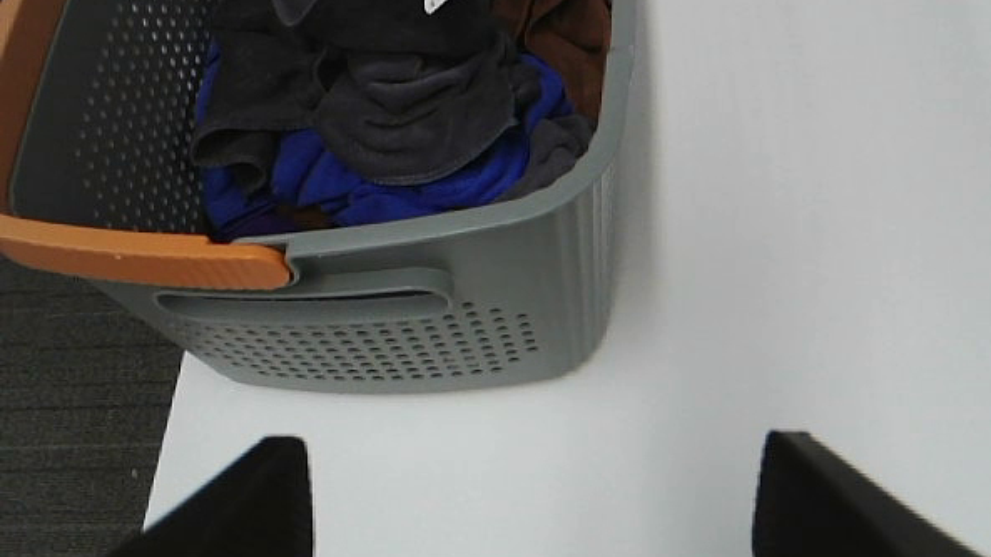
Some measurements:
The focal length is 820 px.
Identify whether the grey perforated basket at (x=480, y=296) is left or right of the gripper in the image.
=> Left!
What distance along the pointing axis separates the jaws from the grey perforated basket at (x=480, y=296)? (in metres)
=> Close to 0.212 metres.
